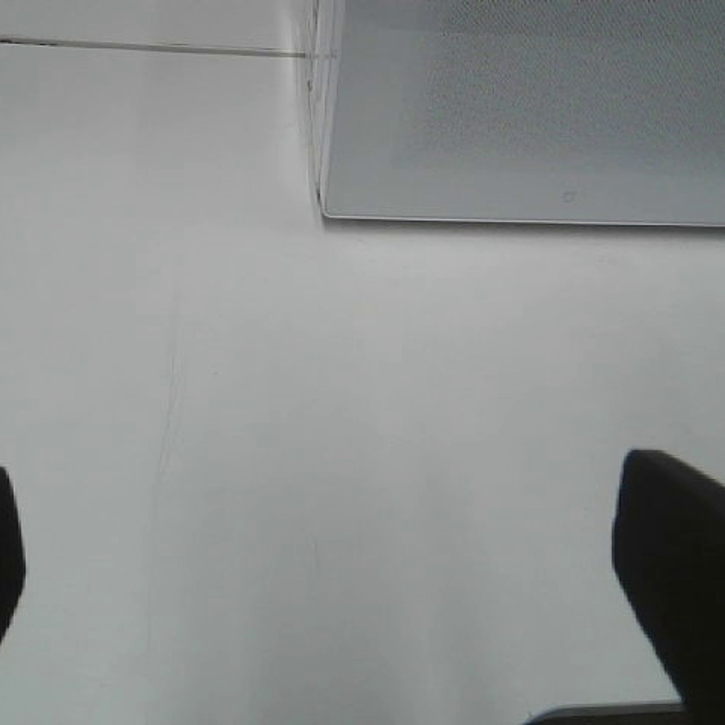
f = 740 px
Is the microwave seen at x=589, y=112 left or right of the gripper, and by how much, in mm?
Right: 165 millimetres
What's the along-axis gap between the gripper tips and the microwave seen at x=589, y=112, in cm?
36.8 centimetres
